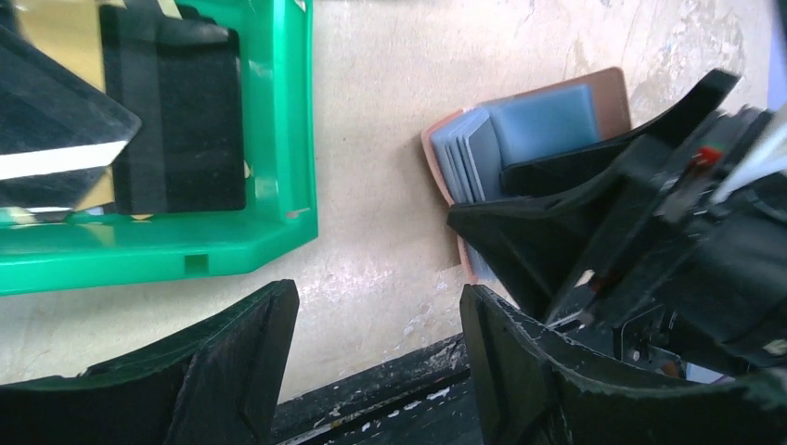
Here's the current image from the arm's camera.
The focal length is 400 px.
> Robot, how far are your fingertips from the green bin at (94,250)?
About 3.5 inches straight-line.
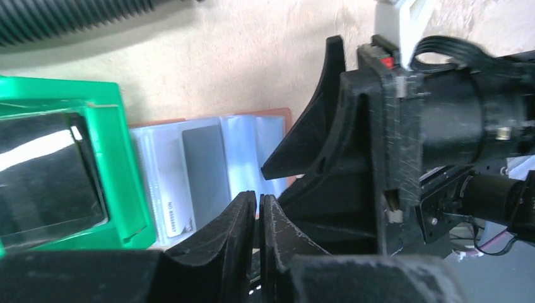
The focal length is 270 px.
> Robot, how far are your fingertips from the black corrugated hose at (36,20)?
About 6.5 inches straight-line.
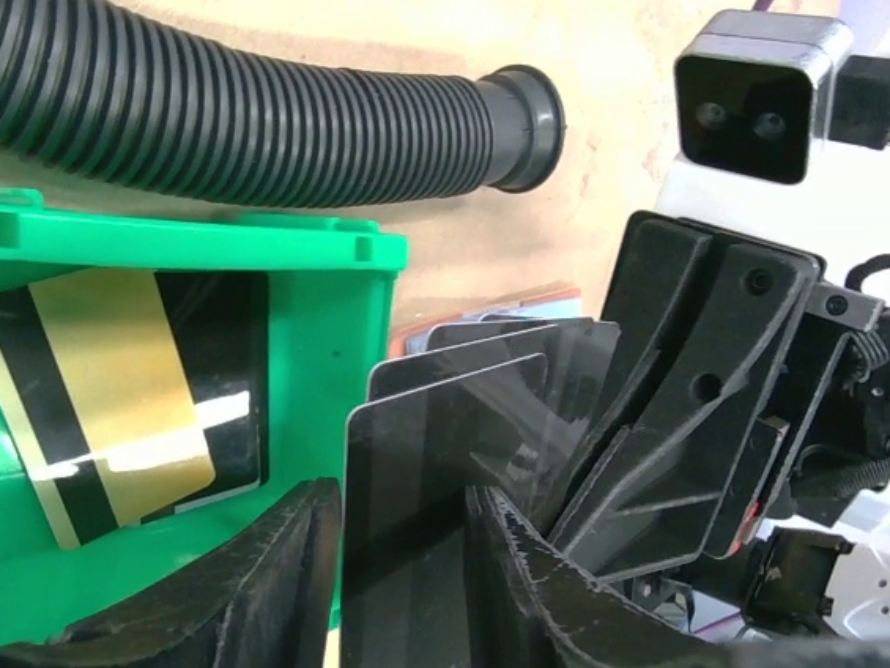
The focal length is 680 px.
> Robot, how far are your fingertips from the black corrugated hose at (167,114)?
About 4.6 inches straight-line.
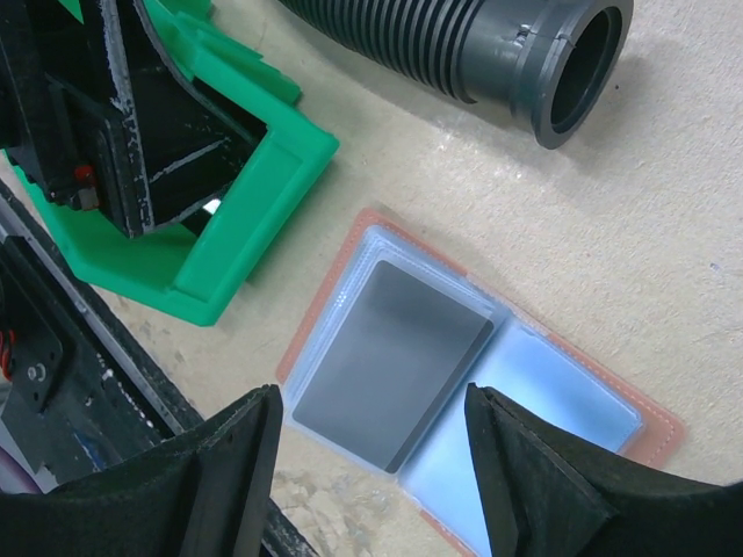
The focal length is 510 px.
> Robot, how far are your fingertips from the grey credit card at (410,339)?
About 2.5 inches straight-line.
